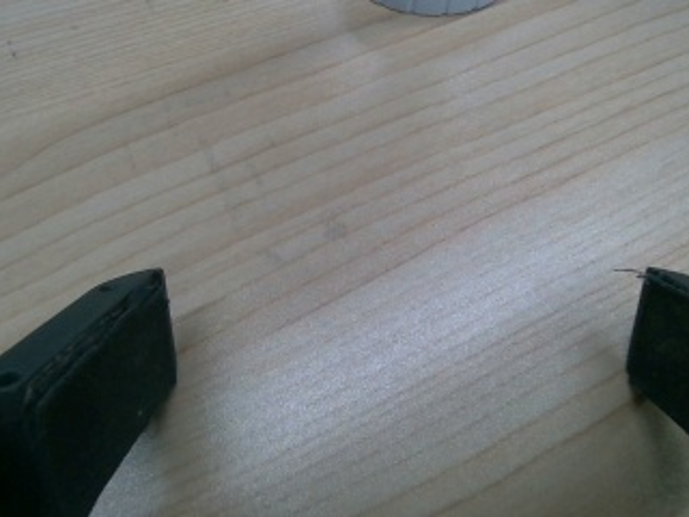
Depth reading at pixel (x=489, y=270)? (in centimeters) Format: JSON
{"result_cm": 10.2}
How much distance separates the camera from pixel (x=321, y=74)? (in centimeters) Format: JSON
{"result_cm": 12.9}
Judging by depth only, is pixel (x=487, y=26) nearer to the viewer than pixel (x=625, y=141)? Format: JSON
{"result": false}
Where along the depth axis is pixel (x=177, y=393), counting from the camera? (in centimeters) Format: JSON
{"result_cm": 9.1}
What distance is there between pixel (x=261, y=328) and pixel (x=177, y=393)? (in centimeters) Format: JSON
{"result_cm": 2.0}
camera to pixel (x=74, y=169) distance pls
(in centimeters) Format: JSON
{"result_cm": 11.6}
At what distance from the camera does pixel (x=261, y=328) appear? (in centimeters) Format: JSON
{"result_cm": 9.6}
